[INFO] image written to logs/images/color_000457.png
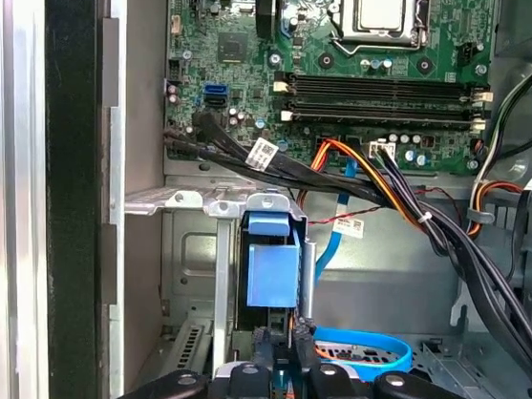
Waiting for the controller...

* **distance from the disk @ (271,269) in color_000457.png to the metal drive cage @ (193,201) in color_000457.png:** 4.3cm
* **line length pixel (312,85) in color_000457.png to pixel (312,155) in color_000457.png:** 5.3cm
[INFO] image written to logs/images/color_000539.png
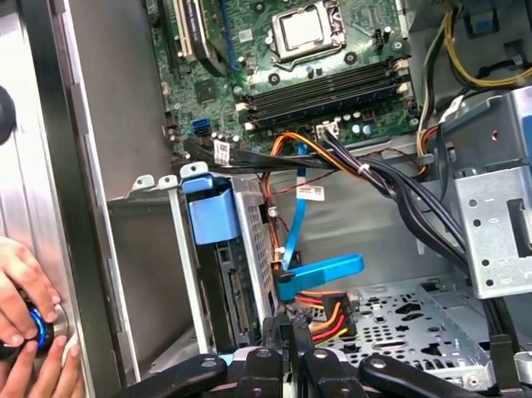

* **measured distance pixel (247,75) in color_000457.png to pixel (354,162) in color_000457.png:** 10.5cm
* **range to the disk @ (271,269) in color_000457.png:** 15.7cm
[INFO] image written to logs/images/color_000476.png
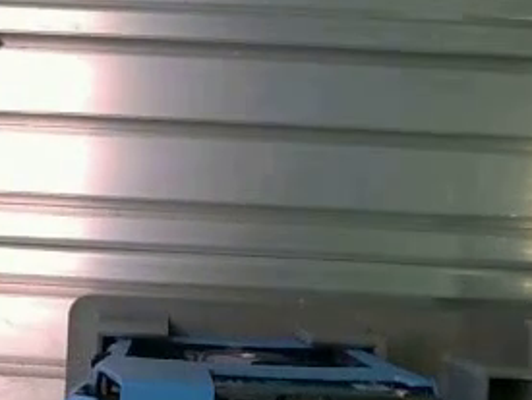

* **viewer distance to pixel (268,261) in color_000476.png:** 37.3cm
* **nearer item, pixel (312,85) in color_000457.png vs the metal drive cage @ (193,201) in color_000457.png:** the metal drive cage @ (193,201) in color_000457.png
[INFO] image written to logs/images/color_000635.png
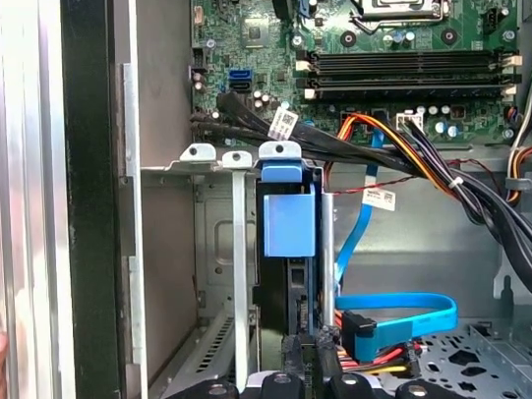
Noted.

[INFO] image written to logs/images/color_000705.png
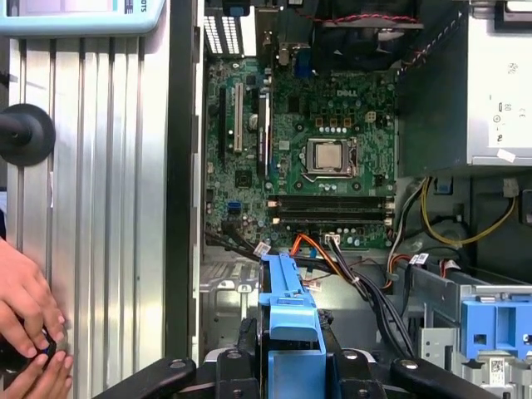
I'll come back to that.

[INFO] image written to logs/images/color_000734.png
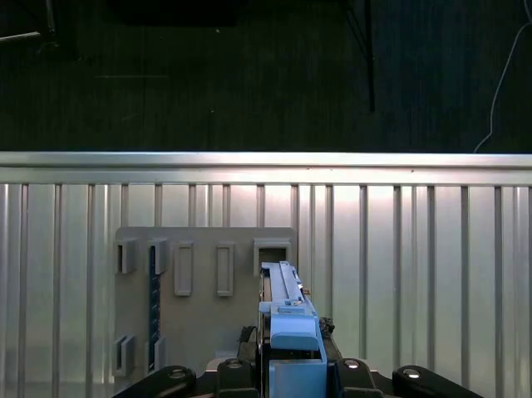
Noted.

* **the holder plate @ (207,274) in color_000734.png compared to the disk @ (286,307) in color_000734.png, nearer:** the disk
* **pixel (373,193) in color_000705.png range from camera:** 42.7cm
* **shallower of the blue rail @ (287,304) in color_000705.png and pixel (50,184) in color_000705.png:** the blue rail @ (287,304) in color_000705.png
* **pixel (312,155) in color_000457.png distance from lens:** 29.2cm
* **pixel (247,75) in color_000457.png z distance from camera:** 28.6cm
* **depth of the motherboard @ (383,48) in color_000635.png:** 28.9cm
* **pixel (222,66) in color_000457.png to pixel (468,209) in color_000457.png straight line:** 21.5cm
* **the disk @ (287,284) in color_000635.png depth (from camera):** 16.8cm
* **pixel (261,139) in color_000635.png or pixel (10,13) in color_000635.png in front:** pixel (261,139) in color_000635.png
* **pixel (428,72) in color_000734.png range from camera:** 119.5cm
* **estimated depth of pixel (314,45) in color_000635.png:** 29.5cm
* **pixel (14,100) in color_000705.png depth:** 43.9cm
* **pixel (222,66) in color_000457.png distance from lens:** 28.5cm
